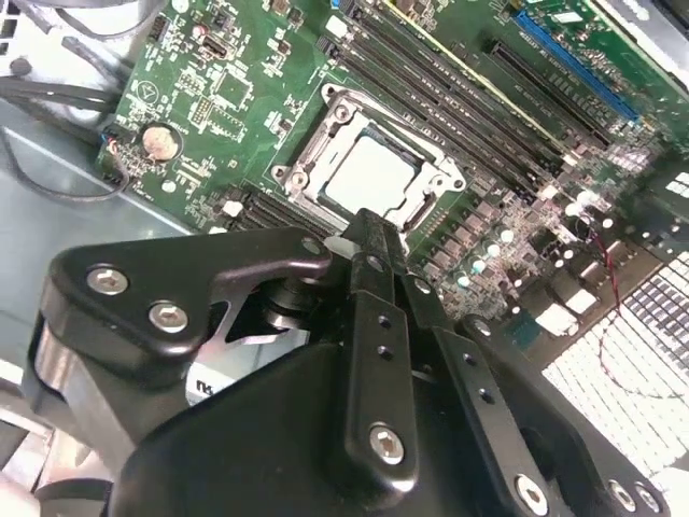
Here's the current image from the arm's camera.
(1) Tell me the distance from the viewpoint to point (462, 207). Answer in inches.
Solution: approx. 10.8 inches
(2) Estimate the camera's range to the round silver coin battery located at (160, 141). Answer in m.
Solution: approx. 0.250 metres
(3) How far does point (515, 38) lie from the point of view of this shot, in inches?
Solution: approx. 9.0 inches
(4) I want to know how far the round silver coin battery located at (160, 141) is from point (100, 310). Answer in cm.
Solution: approx. 21.2 centimetres
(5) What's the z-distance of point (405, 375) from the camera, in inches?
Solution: approx. 3.1 inches
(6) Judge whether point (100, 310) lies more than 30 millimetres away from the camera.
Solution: yes
